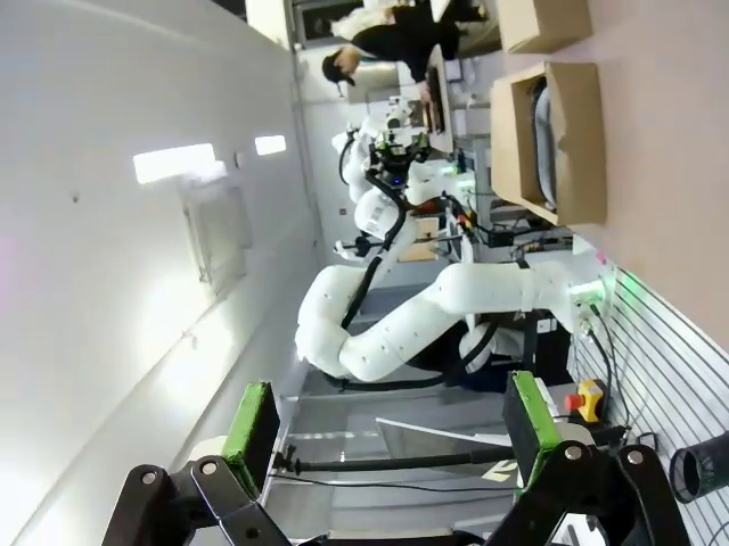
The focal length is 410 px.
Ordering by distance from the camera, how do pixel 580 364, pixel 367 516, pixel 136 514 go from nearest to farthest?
pixel 136 514 → pixel 580 364 → pixel 367 516

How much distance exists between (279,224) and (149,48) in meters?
2.555

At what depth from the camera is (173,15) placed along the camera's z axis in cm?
242.4

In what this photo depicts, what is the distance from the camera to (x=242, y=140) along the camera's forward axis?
363.2 cm

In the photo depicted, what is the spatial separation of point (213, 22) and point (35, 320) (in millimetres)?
3055

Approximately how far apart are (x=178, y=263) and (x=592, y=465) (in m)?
2.726

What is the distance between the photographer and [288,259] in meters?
4.616

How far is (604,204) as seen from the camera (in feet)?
1.777

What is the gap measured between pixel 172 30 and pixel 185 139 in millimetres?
881

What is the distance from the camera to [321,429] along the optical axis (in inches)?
156.10

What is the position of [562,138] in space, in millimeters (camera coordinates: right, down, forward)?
(277, -202, 511)

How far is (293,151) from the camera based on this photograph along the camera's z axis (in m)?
5.166

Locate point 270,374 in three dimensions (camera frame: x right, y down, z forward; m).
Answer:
(-0.893, 0.883, 3.818)

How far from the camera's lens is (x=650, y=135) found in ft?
1.268

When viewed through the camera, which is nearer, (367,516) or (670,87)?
(670,87)

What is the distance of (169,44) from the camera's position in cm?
239.2

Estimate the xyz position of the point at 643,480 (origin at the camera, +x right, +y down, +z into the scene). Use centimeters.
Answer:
(6.8, 4.9, 7.7)

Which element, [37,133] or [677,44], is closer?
[677,44]

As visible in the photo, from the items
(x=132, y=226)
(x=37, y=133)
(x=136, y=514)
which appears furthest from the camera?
(x=132, y=226)

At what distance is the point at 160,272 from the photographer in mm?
2292

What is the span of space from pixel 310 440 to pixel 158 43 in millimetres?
3647

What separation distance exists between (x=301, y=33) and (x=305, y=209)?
2.613m

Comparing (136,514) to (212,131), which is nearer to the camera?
(136,514)
